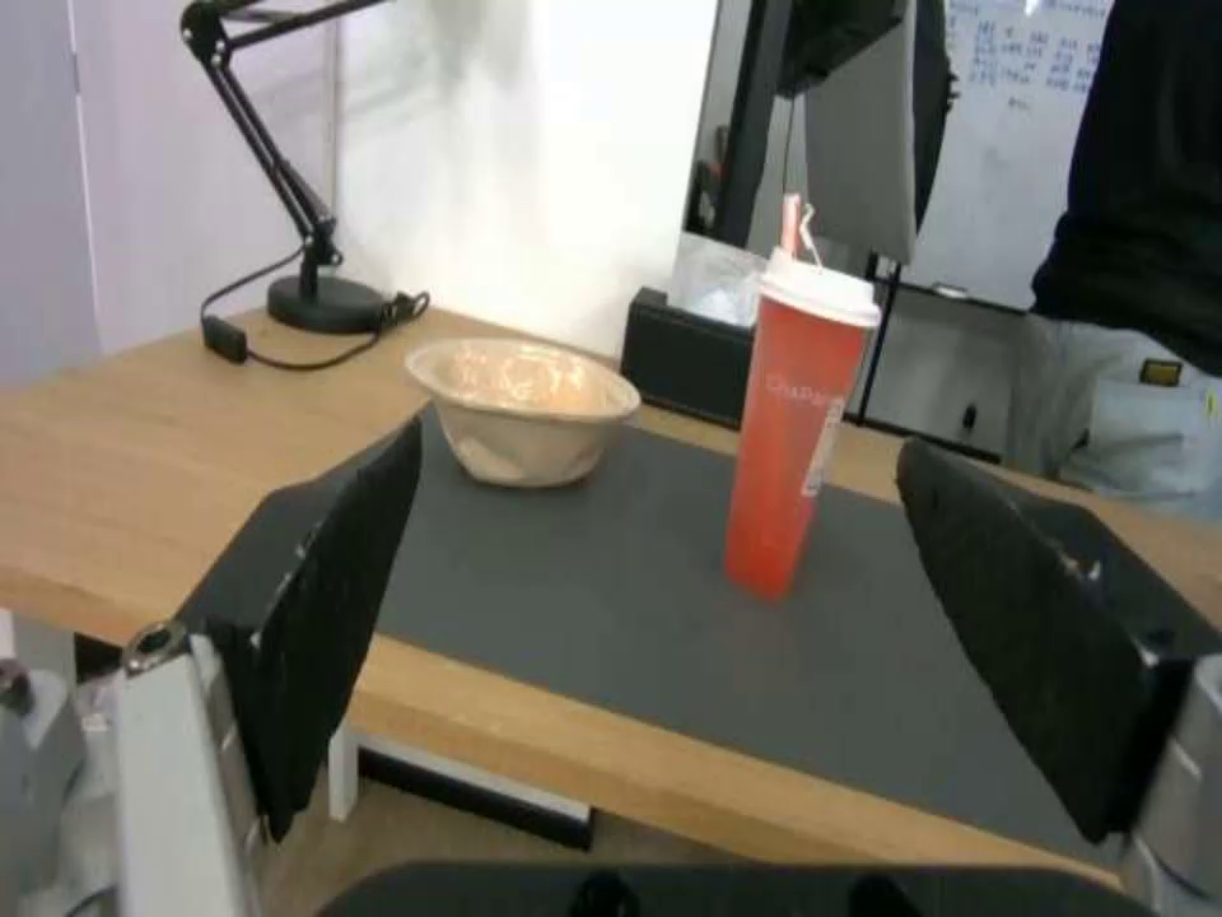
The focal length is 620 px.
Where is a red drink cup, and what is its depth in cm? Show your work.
Pixel: (792, 432)
Edge pixels: (747, 385), (842, 413)
Size in pixels = √((842 - 747)² + (413 - 385)²) = 99 px
Physical size ≈ 6.8 cm
Distance from the camera = focal length · physical size / size in pixels = 620 · 6.8 / 99 = 42.6 cm
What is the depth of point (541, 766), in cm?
33.0
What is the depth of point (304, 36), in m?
0.883
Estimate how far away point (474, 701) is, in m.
0.340
